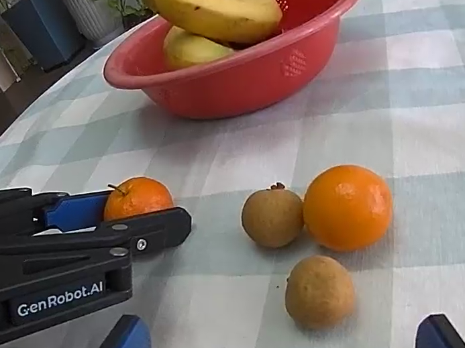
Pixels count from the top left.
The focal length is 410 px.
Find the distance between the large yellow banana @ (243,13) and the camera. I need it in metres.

0.238 m

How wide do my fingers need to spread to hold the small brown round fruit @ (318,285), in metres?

0.025 m

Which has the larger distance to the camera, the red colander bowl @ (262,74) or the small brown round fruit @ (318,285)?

The red colander bowl

